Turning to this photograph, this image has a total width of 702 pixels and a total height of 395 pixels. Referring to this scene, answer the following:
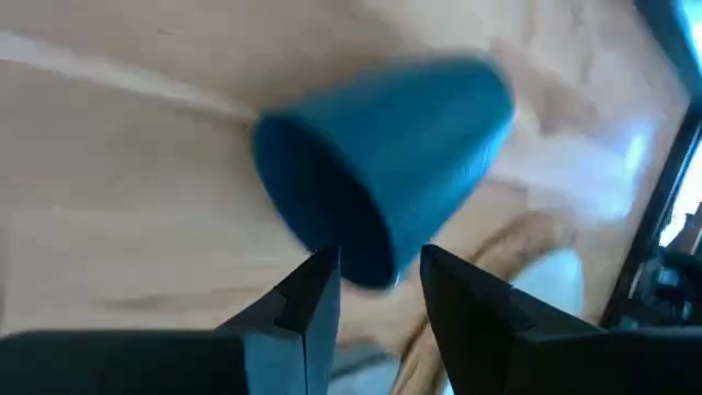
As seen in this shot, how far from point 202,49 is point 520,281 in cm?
30.2

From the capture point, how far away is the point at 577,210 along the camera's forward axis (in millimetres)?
394

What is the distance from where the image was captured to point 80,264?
0.125 metres

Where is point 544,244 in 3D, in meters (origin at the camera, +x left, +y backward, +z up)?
(-0.191, -0.353, -0.043)

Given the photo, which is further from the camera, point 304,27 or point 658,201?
point 658,201

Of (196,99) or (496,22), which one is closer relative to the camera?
(196,99)

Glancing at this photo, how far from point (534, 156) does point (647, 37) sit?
0.747 ft

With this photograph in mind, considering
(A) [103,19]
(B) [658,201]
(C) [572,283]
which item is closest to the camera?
(A) [103,19]

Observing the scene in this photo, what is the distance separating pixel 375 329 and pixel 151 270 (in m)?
0.147

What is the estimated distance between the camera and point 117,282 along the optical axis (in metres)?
0.134

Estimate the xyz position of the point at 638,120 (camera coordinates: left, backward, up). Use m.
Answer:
(-0.355, -0.437, 0.100)

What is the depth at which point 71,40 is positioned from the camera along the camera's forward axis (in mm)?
107

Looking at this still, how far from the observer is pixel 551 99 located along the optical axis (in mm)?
291

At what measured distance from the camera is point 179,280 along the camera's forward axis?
0.148m

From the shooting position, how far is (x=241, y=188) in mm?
153

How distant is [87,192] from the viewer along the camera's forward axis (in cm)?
12.0

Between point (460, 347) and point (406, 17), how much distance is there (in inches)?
6.36

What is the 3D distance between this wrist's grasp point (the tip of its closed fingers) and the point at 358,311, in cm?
12.2

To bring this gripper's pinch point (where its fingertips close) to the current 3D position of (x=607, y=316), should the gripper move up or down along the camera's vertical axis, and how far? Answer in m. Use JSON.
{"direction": "down", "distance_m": 0.184}

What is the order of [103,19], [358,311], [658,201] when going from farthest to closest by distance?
[658,201] > [358,311] > [103,19]

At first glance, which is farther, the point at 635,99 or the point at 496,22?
the point at 635,99

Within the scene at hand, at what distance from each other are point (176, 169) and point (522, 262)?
30.8cm

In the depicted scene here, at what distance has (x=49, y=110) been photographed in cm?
10.9

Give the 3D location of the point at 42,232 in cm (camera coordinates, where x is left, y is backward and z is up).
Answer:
(10.3, -11.6, -1.0)

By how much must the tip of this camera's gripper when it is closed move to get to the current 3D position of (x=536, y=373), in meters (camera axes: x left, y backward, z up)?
(-0.017, 0.057, -0.007)

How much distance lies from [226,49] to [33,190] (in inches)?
3.12

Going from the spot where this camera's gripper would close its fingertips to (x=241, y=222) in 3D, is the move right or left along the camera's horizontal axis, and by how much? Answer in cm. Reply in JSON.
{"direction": "left", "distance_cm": 6.0}
